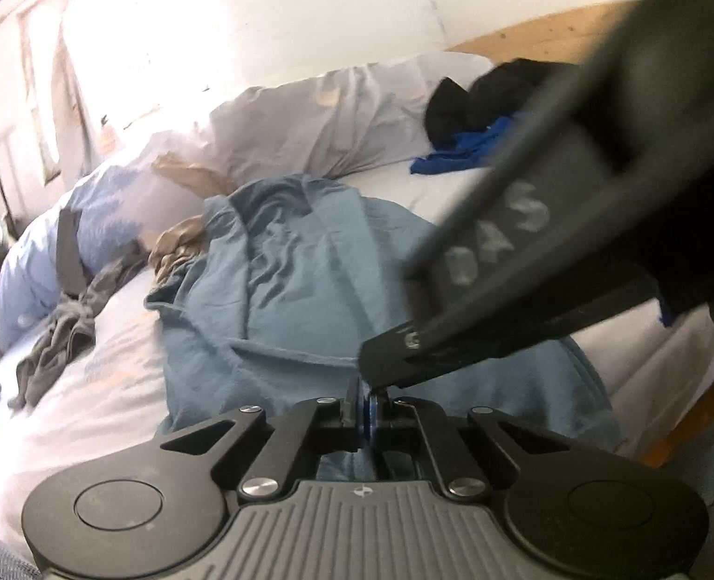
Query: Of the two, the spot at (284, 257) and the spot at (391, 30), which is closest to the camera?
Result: The spot at (284, 257).
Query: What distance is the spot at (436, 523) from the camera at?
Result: 1.9 in.
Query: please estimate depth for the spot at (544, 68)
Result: 26.5 in.
